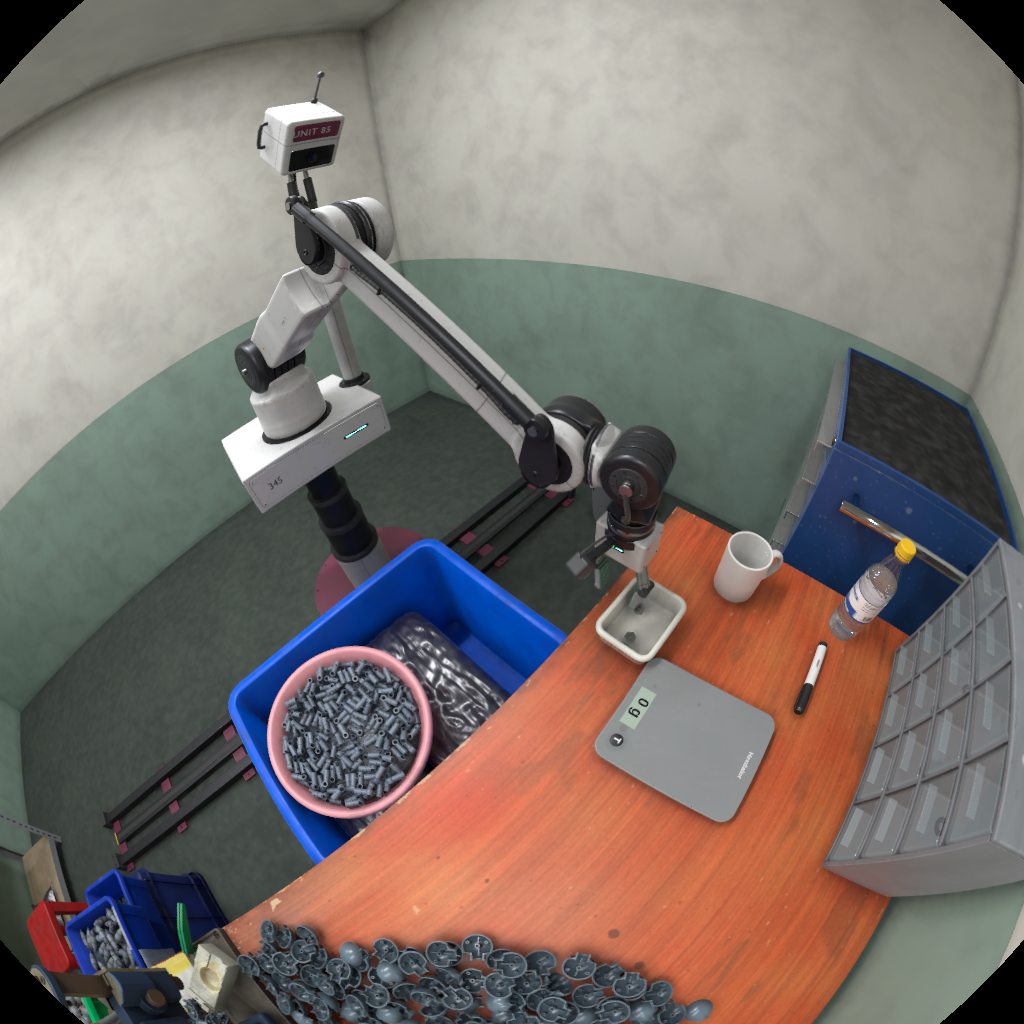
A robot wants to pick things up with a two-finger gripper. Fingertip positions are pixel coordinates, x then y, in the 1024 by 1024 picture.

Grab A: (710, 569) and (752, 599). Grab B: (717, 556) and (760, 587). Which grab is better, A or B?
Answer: B

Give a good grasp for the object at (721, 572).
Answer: [[716, 561], [758, 588]]

